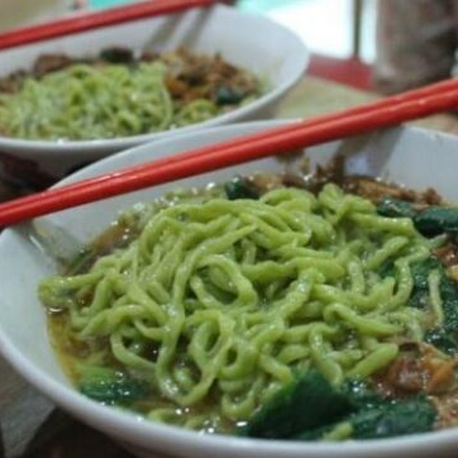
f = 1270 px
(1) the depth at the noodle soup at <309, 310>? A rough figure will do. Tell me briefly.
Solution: Somewhere near 37 centimetres.
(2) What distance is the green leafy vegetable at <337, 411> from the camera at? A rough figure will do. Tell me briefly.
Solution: That's 34 centimetres.
